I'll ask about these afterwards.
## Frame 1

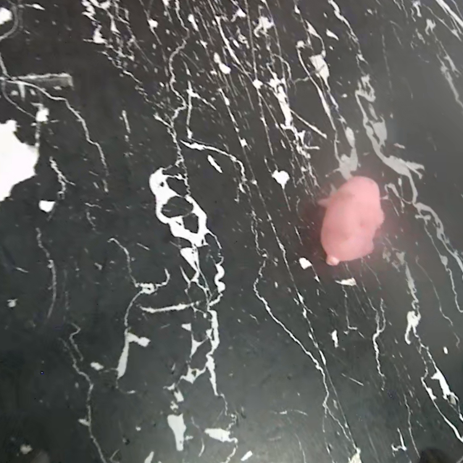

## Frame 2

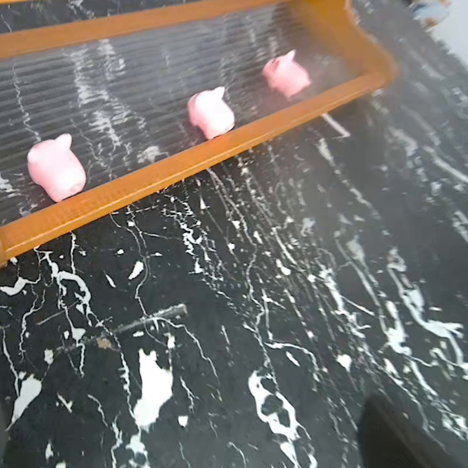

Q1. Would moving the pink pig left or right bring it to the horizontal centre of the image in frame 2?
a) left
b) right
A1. b

